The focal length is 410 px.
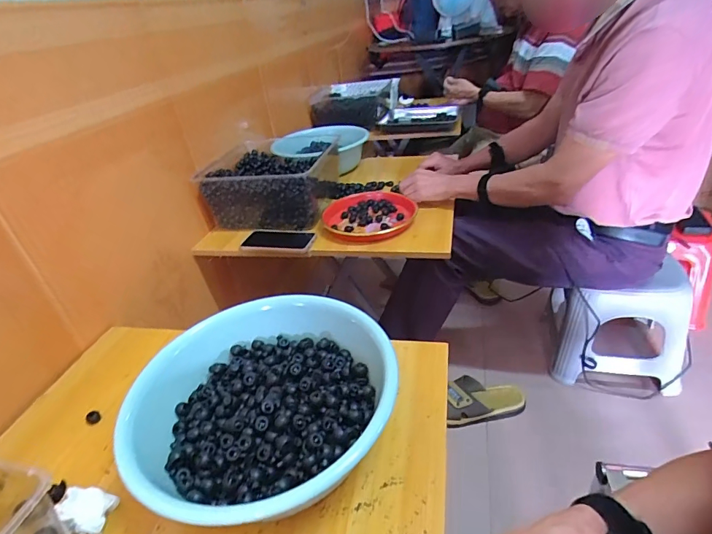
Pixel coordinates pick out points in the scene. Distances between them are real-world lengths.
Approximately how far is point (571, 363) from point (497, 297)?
0.328m

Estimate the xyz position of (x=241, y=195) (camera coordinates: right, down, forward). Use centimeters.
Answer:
(-25.5, -15.9, 91.8)

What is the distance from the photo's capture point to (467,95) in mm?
1534

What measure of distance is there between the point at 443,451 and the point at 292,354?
0.225 metres

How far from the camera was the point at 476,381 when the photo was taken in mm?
1073

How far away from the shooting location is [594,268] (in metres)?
0.873

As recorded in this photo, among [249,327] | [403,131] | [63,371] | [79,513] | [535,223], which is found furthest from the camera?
[403,131]

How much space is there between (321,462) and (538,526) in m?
0.219

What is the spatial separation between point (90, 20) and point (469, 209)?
29.72 inches

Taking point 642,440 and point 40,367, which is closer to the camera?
point 40,367

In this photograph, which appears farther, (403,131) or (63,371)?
(403,131)

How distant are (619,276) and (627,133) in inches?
13.10

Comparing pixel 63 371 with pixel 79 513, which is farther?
pixel 63 371

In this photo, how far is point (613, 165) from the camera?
778 mm

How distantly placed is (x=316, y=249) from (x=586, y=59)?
0.637 metres

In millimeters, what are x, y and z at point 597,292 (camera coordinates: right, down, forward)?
(567, 61, 964)

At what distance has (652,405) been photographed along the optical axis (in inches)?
40.20

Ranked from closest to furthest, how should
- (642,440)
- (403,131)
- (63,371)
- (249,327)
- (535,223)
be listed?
(249,327), (63,371), (535,223), (642,440), (403,131)

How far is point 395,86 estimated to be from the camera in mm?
1513

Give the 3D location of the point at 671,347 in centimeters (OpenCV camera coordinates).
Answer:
(74.8, 19.1, 97.3)

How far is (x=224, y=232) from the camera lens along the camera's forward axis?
97.4 centimetres

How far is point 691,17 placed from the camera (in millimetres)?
614

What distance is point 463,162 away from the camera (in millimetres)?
1053
